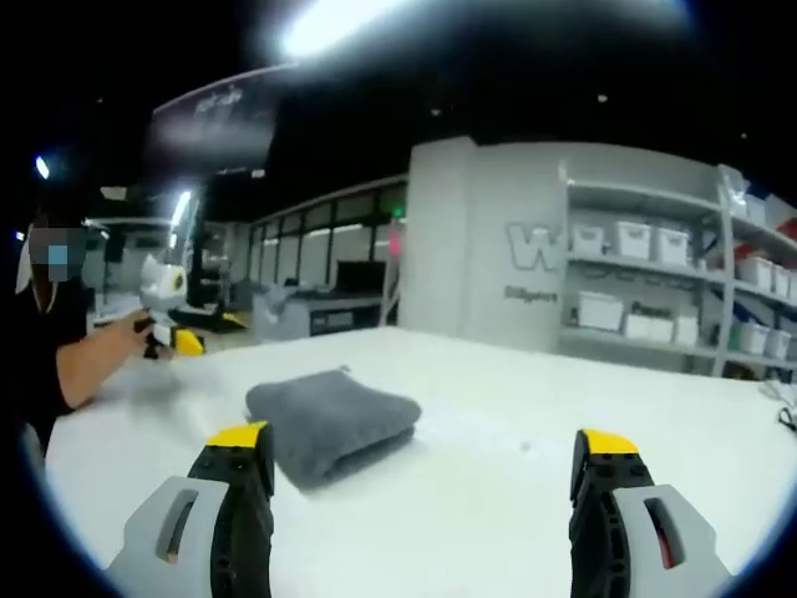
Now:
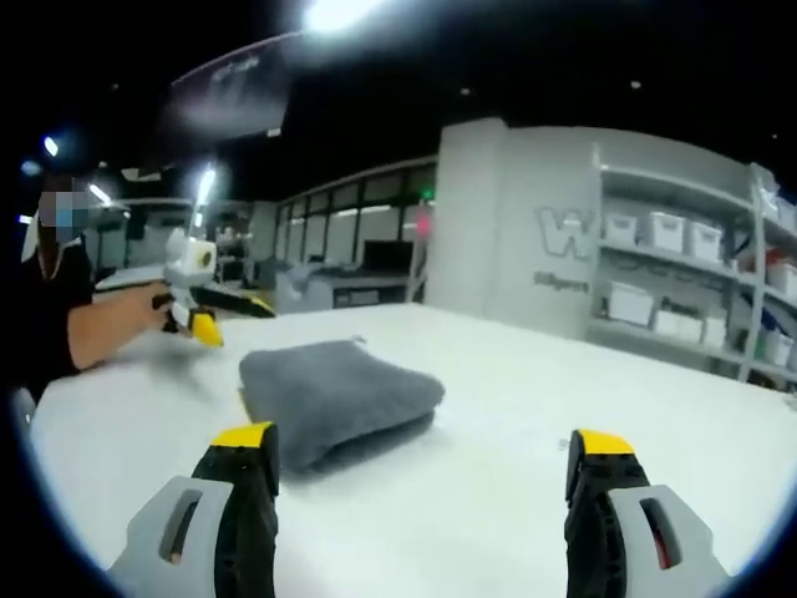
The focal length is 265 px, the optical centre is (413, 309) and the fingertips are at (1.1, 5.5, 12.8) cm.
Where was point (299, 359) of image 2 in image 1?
[294, 389]
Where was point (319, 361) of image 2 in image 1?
[312, 390]
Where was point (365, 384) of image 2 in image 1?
[357, 408]
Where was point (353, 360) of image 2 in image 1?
[343, 389]
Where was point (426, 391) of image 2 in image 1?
[407, 411]
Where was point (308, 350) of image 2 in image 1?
[300, 381]
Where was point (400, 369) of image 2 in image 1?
[384, 393]
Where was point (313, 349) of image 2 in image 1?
[305, 380]
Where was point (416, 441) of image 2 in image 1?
[401, 455]
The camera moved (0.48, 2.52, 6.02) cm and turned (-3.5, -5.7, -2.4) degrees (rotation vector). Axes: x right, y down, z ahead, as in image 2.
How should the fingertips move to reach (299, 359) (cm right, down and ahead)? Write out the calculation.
Match in image 1: (294, 389)
Lens distortion: too large to triangulate
Depth ~ 27.5 cm
Right of the camera ~ -12.8 cm
Down from the camera ~ 5.6 cm
Offset = (right, down, depth) - fingertips = (-12.8, 5.6, 27.5) - (1.1, 5.5, 12.8) = (-13.9, 0.1, 14.7) cm
Between the fingers? no
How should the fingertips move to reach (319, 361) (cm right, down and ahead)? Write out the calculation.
Match in image 1: (312, 390)
Lens distortion: too large to triangulate
Depth ~ 27.9 cm
Right of the camera ~ -10.5 cm
Down from the camera ~ 5.9 cm
Offset = (right, down, depth) - fingertips = (-10.5, 5.9, 27.9) - (1.1, 5.5, 12.8) = (-11.6, 0.4, 15.1) cm
Between the fingers? no
